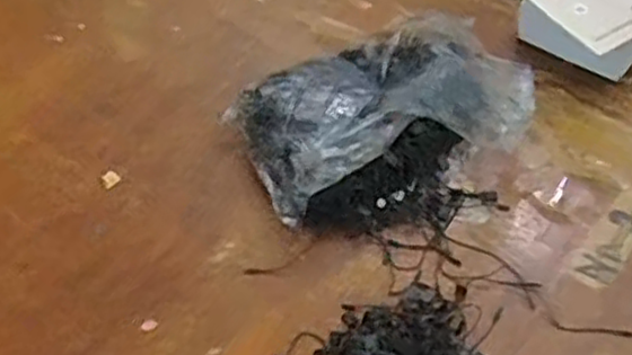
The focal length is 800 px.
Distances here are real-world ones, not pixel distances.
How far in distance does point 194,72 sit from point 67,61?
0.092 metres

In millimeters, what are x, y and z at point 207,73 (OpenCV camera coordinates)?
(-77, -74, 572)

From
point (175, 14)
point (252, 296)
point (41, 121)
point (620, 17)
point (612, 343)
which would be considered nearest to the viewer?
point (612, 343)

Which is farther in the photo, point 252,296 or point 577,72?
point 577,72

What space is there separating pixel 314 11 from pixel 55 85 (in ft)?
0.634

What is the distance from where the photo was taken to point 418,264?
451 mm

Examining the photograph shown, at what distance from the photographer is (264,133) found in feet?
1.599

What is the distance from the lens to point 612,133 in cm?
50.1

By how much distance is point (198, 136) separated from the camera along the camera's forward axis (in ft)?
1.741

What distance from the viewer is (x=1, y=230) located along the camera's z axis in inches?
19.43

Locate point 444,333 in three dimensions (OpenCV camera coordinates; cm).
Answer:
(6.7, 8.1, 41.6)

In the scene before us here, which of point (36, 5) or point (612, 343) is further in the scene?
point (36, 5)

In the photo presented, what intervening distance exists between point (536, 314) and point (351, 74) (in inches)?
7.32

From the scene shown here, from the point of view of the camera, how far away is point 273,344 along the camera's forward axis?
1.412 feet

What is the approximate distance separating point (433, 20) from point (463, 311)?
0.202 m

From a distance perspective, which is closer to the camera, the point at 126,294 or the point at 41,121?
the point at 126,294

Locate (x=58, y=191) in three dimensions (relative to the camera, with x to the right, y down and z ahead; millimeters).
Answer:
(-159, 8, 511)

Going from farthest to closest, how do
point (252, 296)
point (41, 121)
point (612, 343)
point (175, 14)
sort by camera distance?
point (175, 14) → point (41, 121) → point (252, 296) → point (612, 343)

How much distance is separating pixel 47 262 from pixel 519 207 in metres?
0.275

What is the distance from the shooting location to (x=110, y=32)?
1.970ft

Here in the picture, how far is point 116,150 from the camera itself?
1.730 ft

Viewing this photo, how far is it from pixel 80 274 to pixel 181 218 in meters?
0.064

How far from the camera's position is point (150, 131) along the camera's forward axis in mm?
538
